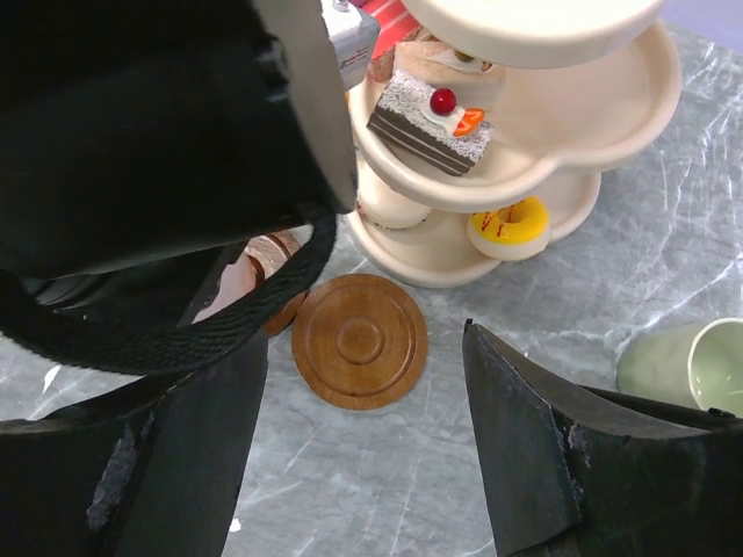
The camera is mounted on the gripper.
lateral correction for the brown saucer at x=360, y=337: Left by 1.2cm
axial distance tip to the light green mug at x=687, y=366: 7.1cm
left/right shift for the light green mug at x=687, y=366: Right by 21.5cm
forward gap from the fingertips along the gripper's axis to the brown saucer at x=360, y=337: 11.8cm
